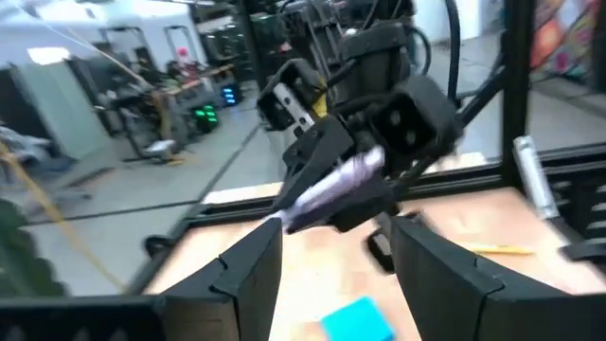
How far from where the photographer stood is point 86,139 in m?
5.036

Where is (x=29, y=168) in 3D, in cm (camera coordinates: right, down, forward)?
(-327.2, -6.5, 359.7)

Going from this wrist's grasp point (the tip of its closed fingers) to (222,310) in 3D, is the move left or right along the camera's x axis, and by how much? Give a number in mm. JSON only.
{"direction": "left", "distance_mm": 24}

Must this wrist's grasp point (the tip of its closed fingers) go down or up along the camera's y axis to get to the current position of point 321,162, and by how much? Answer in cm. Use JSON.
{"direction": "up", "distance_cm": 2.7}

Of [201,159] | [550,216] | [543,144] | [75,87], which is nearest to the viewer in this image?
[550,216]

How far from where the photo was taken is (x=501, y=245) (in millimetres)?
481

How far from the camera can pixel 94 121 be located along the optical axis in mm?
5159

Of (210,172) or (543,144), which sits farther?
(210,172)

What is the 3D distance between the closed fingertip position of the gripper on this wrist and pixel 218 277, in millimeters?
54

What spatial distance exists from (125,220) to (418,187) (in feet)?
10.040

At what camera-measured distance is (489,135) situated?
264.0cm

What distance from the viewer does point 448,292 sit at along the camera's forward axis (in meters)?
0.069

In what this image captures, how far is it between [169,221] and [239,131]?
2494mm

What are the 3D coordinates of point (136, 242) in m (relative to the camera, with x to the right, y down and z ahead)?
(-1.400, 0.567, 2.526)

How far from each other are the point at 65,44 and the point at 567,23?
6.580 m

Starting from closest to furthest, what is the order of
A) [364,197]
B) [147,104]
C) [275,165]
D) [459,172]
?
[364,197] → [459,172] → [275,165] → [147,104]

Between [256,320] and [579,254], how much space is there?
54.0 centimetres

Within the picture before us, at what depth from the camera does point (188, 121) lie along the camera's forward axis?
16.385 ft

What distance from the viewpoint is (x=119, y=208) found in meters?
3.201

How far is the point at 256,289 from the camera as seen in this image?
71 mm

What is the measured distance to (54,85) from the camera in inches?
184.58

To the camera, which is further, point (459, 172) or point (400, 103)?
point (459, 172)

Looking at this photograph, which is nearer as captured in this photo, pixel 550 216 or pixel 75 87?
pixel 550 216

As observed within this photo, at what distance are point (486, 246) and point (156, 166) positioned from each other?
4463 mm

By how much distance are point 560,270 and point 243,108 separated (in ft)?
19.724

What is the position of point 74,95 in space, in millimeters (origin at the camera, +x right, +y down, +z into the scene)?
(-3737, -1267, 4900)

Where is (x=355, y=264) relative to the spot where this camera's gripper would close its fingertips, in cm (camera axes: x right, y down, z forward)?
(7.5, 13.6, 41.2)
